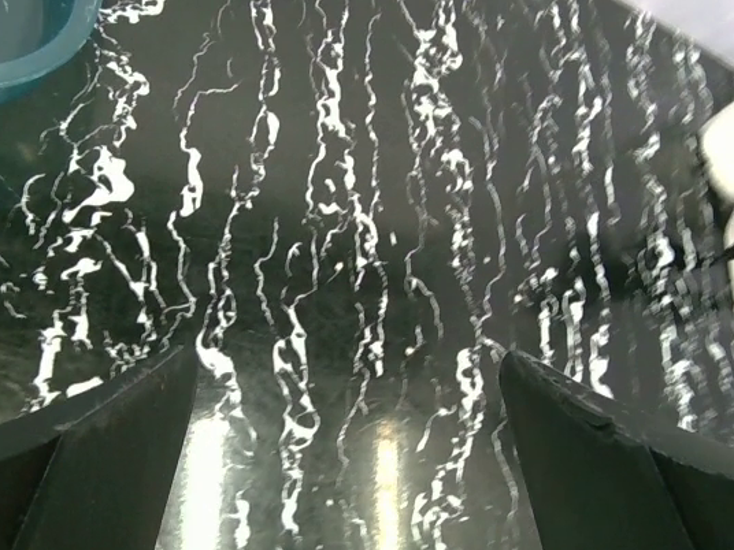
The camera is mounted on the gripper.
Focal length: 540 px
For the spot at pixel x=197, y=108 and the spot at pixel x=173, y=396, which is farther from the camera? The spot at pixel x=197, y=108.
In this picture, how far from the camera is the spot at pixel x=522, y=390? 13.2 cm.
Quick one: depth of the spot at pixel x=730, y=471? 6.6 cm.
